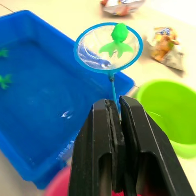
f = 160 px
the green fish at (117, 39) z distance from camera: 17.4 cm.
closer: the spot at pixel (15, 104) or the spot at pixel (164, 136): The spot at pixel (164, 136).
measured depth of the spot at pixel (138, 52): 16.5 cm.
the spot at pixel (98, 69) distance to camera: 16.6 cm.
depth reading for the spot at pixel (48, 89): 30.3 cm.
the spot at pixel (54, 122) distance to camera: 26.3 cm.
